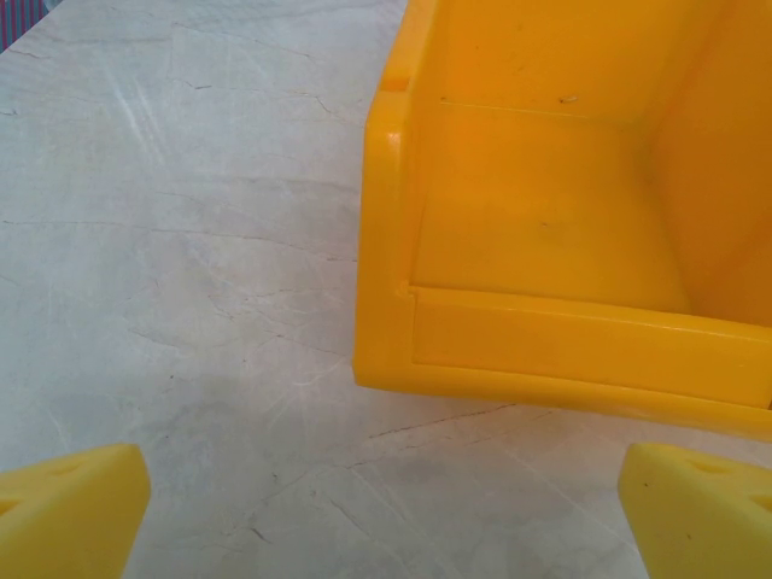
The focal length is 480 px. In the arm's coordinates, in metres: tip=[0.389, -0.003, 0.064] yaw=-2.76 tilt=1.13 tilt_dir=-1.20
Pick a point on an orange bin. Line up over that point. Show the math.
Orange bin: pixel (567, 240)
Spot straight below the gripper: (379, 526)
Error right in the image ≈ 0.075 m
Error up in the image ≈ 0.100 m
Image right, in the arm's axes = (cos(yaw), sin(yaw)) = (cos(-2.76), sin(-2.76)) = (-0.928, -0.372)
Image up, in the arm's axes = (-sin(yaw), cos(yaw)) = (0.372, -0.928)
Move = error right × image right + error up × image up = 0.075 × (-0.928, -0.372) + 0.100 × (0.372, -0.928) = (-0.032, -0.121) m
New position = tip + move = (0.389, -0.003) + (-0.032, -0.121) = (0.357, -0.124) m
Distance to move = √((-0.032)² + (-0.121)²) = 0.125 m
Lined up to begin with (within 0.02 m)? 0.125 ≥ 0.02, so no
